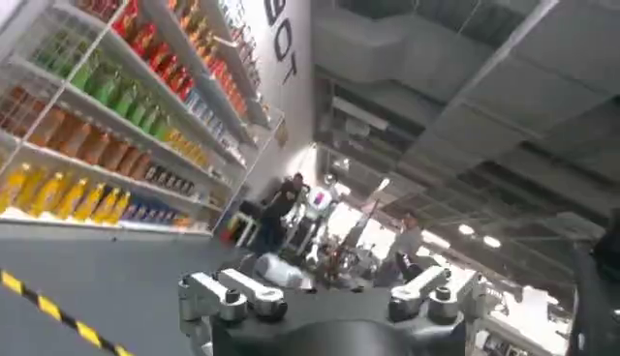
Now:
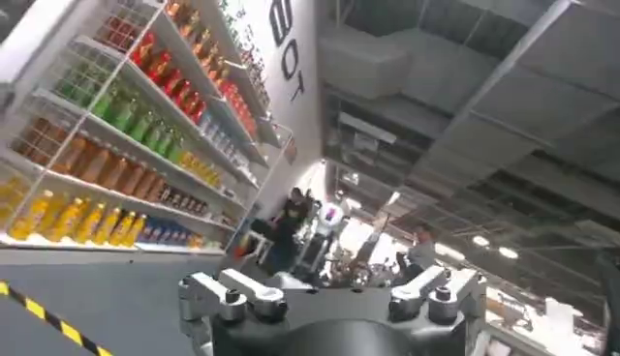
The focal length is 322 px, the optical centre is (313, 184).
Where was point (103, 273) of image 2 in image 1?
[85, 249]
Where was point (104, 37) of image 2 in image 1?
[84, 3]
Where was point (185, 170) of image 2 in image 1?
[171, 148]
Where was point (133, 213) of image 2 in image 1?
[116, 190]
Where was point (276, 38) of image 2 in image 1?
[269, 16]
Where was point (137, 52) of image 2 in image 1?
[120, 22]
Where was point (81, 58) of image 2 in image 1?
[60, 25]
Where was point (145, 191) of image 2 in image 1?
[130, 168]
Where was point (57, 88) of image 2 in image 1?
[34, 56]
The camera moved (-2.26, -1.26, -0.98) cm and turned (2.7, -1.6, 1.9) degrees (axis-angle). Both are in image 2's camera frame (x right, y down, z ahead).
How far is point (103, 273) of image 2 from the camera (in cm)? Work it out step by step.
Same point in image 1: (85, 249)
Lens distortion: small
Corrected for the turn = (85, 249) rotated by (-2.7, 1.6, -1.9) degrees = (98, 271)
Parallax in x = 98 − 103 = -5 px, too small to triangulate
Estimated depth ≈ 186.0 cm
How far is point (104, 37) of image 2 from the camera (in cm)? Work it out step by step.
Same point in image 1: (84, 3)
Lens distortion: small
Corrected for the turn = (84, 3) rotated by (-2.7, 1.6, -1.9) degrees = (97, 33)
Parallax in x = 97 − 104 = -7 px, too small to triangulate
Estimated depth ≈ 146.3 cm
